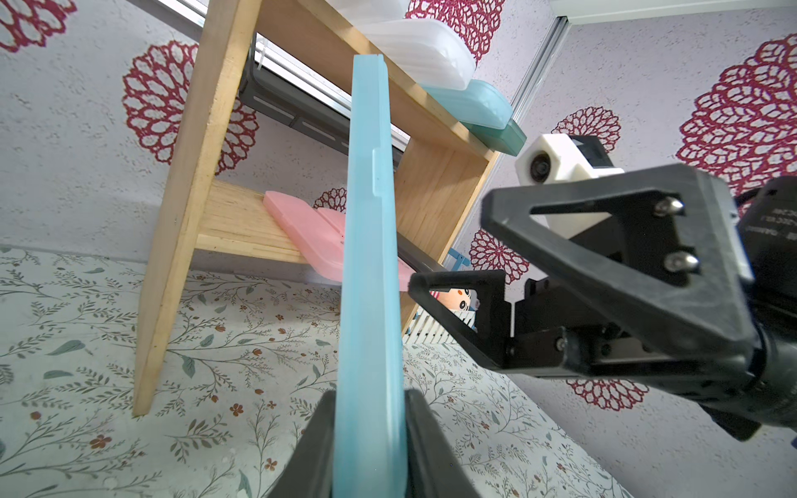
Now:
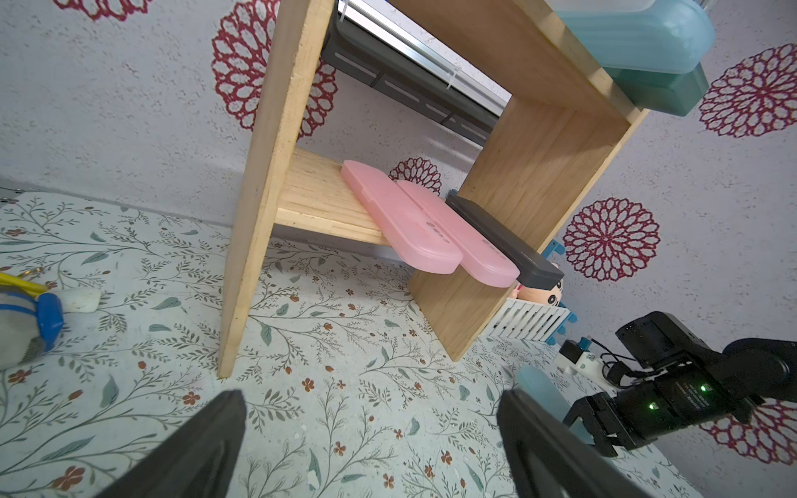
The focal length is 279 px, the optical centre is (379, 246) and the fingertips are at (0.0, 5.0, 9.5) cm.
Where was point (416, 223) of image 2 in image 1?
[330, 242]
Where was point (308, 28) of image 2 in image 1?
[224, 72]
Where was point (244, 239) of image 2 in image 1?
[162, 268]
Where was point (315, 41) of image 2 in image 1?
[231, 84]
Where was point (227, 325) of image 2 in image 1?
[144, 357]
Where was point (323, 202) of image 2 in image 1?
[244, 228]
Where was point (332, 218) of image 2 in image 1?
[253, 241]
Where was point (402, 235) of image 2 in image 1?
[316, 252]
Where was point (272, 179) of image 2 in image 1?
[192, 209]
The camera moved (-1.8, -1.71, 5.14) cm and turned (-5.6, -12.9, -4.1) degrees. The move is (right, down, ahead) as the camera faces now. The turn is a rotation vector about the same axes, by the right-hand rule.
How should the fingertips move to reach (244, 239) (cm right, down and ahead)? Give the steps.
Same point in image 1: (162, 268)
Lens distortion: small, but non-square pixels can throw off triangulation
Depth: about 27.8 cm
Right of the camera = (x - centre x) * depth / focal length = (244 - 379) * 27.8 / 279 = -13.5 cm
Down from the camera = (y - centre y) * depth / focal length = (239 - 246) * 27.8 / 279 = -0.7 cm
From the fingertips = (right, down, depth) - fingertips = (-13.5, -0.7, 27.8) - (0.0, 5.0, 9.5) = (-13.5, -5.7, 18.3) cm
Would closing now pinch that exact spot? no
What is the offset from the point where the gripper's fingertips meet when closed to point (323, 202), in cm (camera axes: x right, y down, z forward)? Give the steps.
Same point in image 1: (244, 228)
Lens distortion: small
Corrected for the turn = (244, 228) rotated by (5.6, 12.9, 4.1) degrees = (316, 196)
Disparity in x = 316 - 323 = -7 px, too small to triangulate
Depth: about 28.5 cm
Right of the camera: about -5.7 cm
Down from the camera: about -4.2 cm
From the fingertips = (right, down, depth) - fingertips = (-5.7, -4.2, 28.5) - (0.0, 5.0, 9.5) = (-5.7, -9.2, 19.0) cm
Would closing now pinch that exact spot? no
